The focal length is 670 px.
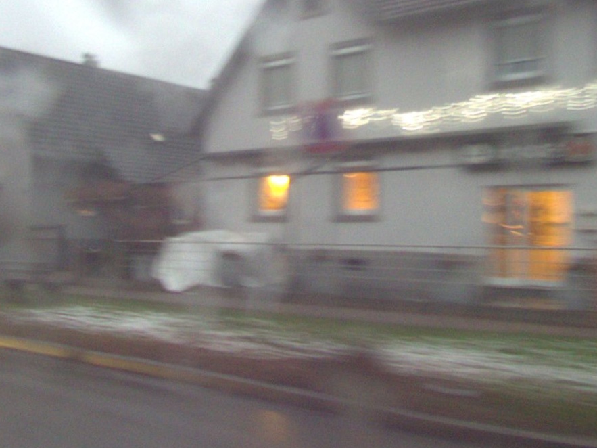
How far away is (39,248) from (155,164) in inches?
237

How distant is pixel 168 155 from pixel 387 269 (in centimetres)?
1539

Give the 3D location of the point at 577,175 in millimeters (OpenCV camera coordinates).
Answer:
(5636, -955, 14225)

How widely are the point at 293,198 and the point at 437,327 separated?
341 inches

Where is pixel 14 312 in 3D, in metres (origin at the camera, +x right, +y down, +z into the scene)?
(-4.66, 1.41, 10.72)

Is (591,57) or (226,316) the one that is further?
(591,57)

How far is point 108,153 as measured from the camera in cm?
2646

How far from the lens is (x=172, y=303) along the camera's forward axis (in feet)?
43.0

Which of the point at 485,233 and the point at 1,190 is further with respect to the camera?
the point at 1,190

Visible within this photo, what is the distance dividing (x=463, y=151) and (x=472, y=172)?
1.67ft

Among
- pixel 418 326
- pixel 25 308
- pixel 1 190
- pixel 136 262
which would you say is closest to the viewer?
pixel 418 326

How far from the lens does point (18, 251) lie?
82.0 feet

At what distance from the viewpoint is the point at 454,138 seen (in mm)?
15576

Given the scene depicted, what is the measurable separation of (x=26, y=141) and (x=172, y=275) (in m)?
12.2

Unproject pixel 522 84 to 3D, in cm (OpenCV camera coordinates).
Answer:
(477, -289, 1487)

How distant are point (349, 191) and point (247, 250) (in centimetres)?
306

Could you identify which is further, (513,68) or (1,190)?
(1,190)

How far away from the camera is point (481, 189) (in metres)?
15.3

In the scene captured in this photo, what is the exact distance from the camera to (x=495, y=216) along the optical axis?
15.4 meters

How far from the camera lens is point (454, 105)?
15687 mm

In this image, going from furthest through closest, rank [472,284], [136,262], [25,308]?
[136,262] > [472,284] > [25,308]

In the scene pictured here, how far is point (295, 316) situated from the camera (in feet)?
35.9

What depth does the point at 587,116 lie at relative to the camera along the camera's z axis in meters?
14.2
